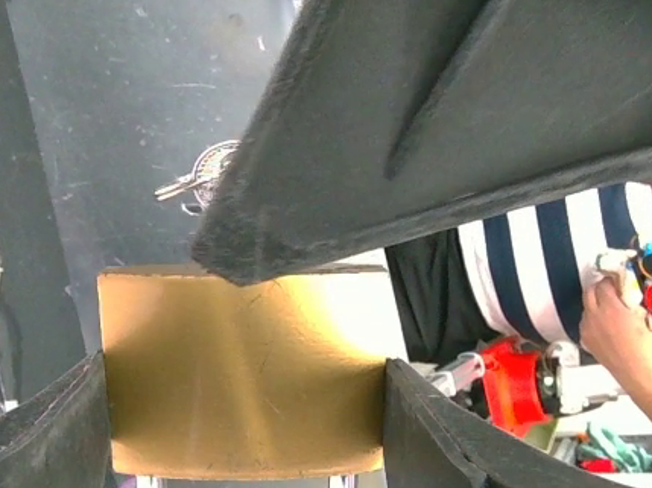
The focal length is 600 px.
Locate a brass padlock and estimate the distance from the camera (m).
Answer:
[245,374], 0.129 m

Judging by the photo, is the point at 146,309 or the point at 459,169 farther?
the point at 146,309

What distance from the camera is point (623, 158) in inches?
3.40

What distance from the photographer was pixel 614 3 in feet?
0.282

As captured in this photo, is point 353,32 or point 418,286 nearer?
point 353,32

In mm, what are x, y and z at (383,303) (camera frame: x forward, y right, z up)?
(134, 13, -13)

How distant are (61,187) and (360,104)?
1.197 ft

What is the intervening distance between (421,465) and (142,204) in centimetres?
39.9

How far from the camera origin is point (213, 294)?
12.7cm

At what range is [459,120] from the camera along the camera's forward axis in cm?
8.9

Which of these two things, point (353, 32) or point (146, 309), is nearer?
point (353, 32)

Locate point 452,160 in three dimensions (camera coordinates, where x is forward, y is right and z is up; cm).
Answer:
(9.1, 1.8, 1.2)

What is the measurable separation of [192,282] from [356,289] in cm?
3.6

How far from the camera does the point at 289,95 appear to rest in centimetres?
9.0

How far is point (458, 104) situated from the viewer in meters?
0.088

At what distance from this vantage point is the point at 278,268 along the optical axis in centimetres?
9.7

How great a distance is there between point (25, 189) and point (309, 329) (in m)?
0.320

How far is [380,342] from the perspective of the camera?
135 millimetres
